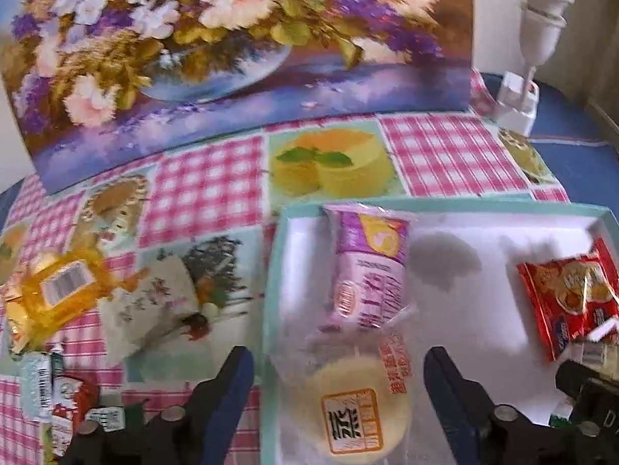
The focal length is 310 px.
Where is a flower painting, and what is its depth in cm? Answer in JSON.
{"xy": [237, 24], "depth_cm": 21.8}
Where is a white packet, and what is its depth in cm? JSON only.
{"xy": [150, 308], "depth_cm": 19.0}
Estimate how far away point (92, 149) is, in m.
0.277
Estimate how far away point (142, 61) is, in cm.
22.2
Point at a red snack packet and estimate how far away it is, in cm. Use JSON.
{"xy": [573, 292], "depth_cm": 16.1}
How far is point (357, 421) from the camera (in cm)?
12.6
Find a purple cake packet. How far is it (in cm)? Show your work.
Location: (371, 268)
Edges: (334, 267), (405, 268)
Span in pixels = √((405 - 334)² + (268 - 267)²) = 71 px
Real span ≈ 4.1 cm
Depth = focal length · real span / span in pixels = 310 · 4.1 / 71 = 17.9 cm
